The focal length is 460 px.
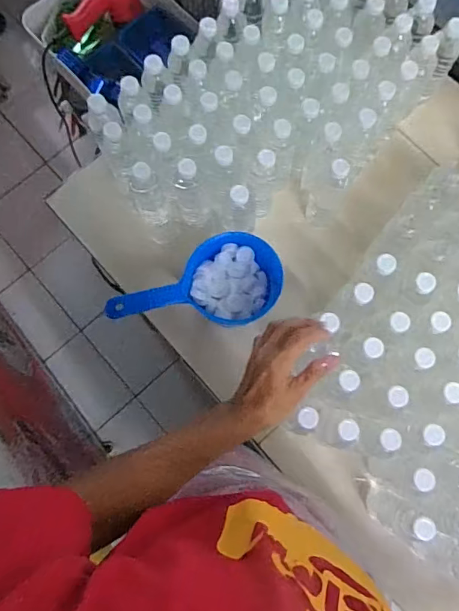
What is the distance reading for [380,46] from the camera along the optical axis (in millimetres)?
743

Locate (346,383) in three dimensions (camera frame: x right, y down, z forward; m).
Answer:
(0.158, 0.105, 0.621)

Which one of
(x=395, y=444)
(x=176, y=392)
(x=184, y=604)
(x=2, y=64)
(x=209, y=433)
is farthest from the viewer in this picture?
(x=2, y=64)

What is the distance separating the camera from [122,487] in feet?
1.49

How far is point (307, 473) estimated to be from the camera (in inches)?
29.92

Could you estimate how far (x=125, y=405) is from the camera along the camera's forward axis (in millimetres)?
1635

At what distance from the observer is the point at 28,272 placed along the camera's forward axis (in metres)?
1.78

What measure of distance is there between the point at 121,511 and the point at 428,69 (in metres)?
0.81

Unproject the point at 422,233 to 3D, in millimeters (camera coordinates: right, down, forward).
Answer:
(301, -113, 719)

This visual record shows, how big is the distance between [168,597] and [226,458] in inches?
16.06

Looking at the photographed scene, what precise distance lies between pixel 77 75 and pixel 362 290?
34.62 inches

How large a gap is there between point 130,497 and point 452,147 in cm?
89.7

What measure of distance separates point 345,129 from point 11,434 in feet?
2.89

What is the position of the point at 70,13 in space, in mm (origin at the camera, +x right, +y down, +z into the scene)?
(-366, -674, 1065)

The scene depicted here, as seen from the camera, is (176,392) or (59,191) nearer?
(59,191)

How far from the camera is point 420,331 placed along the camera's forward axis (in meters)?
0.73

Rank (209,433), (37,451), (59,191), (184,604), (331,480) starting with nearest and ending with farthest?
(184,604), (209,433), (331,480), (59,191), (37,451)

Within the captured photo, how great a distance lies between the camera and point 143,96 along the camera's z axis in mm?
763

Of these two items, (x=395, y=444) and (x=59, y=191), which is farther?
(x=59, y=191)

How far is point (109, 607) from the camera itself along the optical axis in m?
0.23

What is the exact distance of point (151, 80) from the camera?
755 millimetres

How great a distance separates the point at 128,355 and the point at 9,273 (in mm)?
557

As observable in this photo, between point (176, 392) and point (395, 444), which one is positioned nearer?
point (395, 444)
